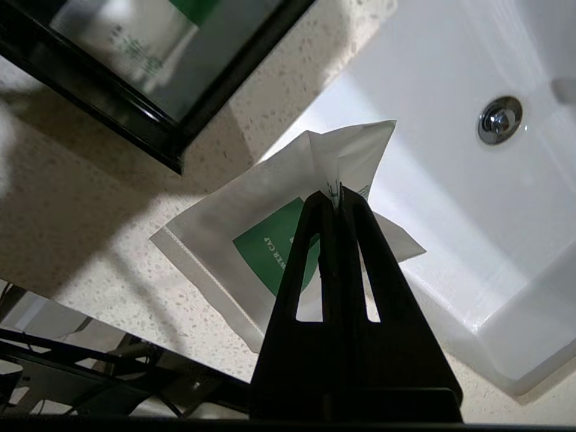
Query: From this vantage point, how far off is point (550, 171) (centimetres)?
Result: about 51.7 cm
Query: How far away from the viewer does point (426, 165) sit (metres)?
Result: about 0.467 m
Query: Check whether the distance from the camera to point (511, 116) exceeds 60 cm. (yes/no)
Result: no
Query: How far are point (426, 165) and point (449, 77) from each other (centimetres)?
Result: about 10.2 cm
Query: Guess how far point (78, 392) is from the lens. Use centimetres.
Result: about 40.4 cm
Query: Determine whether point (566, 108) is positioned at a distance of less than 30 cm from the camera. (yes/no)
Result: no
